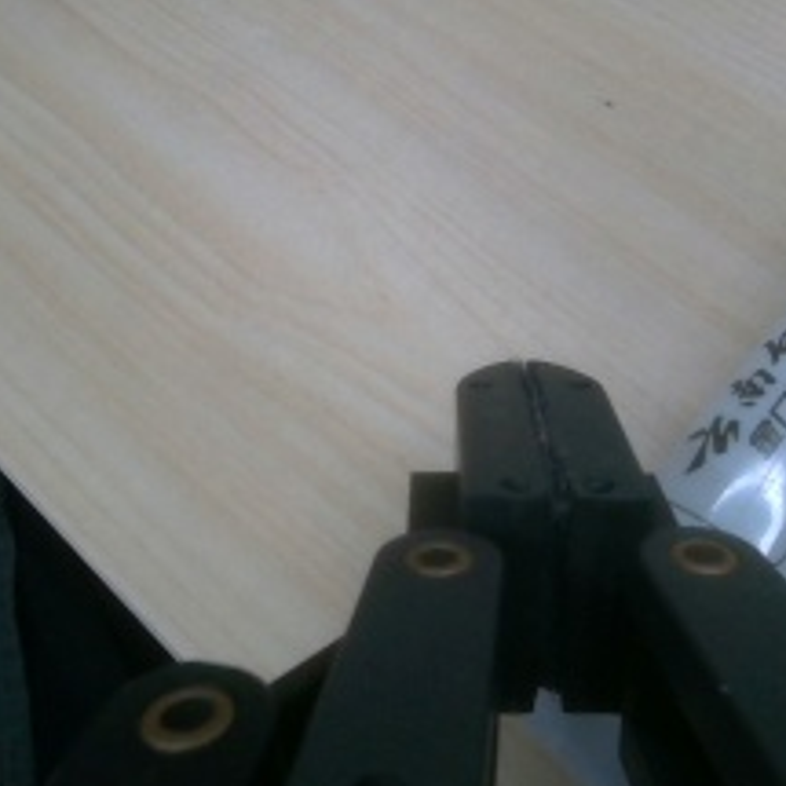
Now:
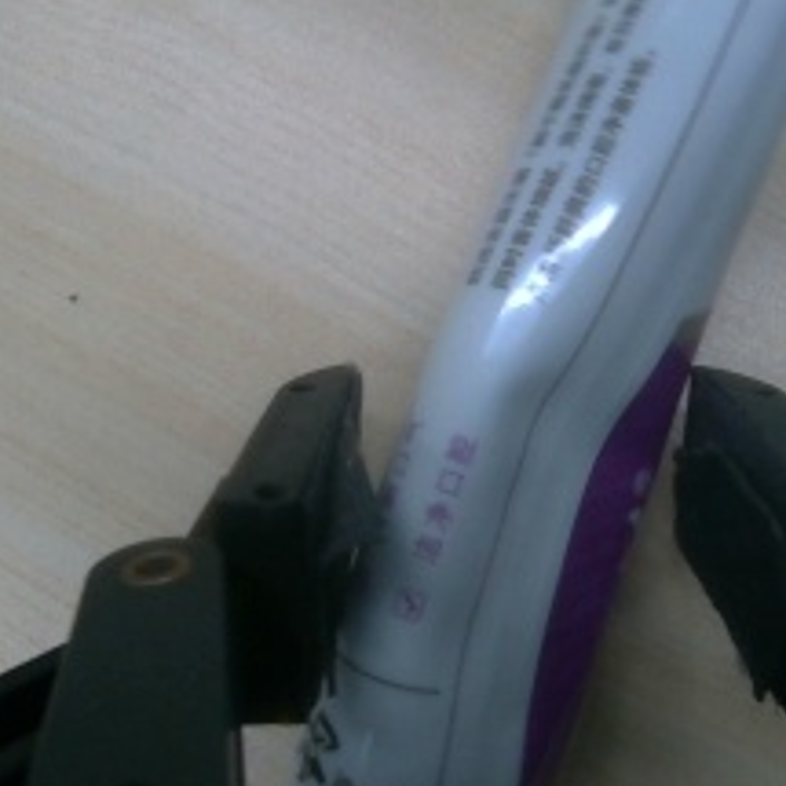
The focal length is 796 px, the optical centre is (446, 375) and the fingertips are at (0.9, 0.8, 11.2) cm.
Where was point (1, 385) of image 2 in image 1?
[541, 152]
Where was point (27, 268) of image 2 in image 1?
[573, 79]
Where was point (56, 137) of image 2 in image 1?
[609, 2]
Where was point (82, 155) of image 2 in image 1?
[627, 15]
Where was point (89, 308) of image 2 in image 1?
[620, 112]
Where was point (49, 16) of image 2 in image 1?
out of view
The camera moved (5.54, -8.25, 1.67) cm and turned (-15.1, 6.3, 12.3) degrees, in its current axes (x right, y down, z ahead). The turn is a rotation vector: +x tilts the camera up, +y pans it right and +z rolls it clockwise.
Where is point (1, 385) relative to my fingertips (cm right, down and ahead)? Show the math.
In image 1: (541, 152)
Lens distortion: small
Without the rotation = (541, 152) rotated by (15.1, -6.3, -12.3) degrees = (380, -104)
Parallax in y = -104 - 385 = -489 px
Pixels from centre = -104 - 375 = -479 px
Depth = (focal length * move down - pixels from centre * move ahead) / parallax = (796 * (-8.25) - (-479) * 1.67) / (-489) = (-6567 - (-799.93)) / (-489) = -5767.07 / (-489) = 11.8 cm
Right of the camera = (x - centre x) * depth / focal length = (1 - 446) * 11.8 / 796 = -6.6 cm
Down from the camera = (y - centre y) * depth / focal length = (385 - 375) * 11.8 / 796 = 0.1 cm
From the fingertips = (right, down, depth) - fingertips = (-6.6, 0.1, 11.8) - (0.9, 0.8, 11.2) = (-7.5, -0.7, 0.6) cm
Is that point where the fingertips would close? no
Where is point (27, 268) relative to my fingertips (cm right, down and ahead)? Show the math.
In image 1: (573, 79)
Lens distortion: small
Without the rotation = (573, 79) rotated by (15.1, -6.3, -12.3) degrees = (397, -203)
Parallax in y = -203 - 268 = -471 px
Pixels from centre = -203 - 375 = -578 px
Depth = (focal length * move down - pixels from centre * move ahead) / parallax = (796 * (-8.25) - (-578) * 1.67) / (-471) = (-6567 - (-965.26)) / (-471) = -5601.74 / (-471) = 11.9 cm
Right of the camera = (x - centre x) * depth / focal length = (27 - 446) * 11.9 / 796 = -6.3 cm
Down from the camera = (y - centre y) * depth / focal length = (268 - 375) * 11.9 / 796 = -1.6 cm
From the fingertips = (right, down, depth) - fingertips = (-6.3, -1.6, 11.9) - (0.9, 0.8, 11.2) = (-7.2, -2.4, 0.7) cm
Is that point where the fingertips would close? no
